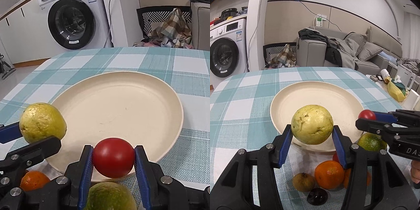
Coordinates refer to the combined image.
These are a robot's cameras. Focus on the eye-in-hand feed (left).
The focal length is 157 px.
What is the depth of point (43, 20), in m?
1.280
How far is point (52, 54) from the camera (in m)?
1.574
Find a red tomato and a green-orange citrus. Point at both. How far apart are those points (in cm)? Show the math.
Red tomato: pixel (113, 157), depth: about 10.5 cm
Green-orange citrus: pixel (108, 208), depth: about 9.5 cm
Difference across the image: about 3.6 cm
Depth difference = 10.5 - 9.5 = 1.0 cm
Straight-line distance = sqrt(difference across the image^2 + depth difference^2) = sqrt(3.6^2 + 1.0^2) = 3.7 cm
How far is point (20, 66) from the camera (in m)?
1.981
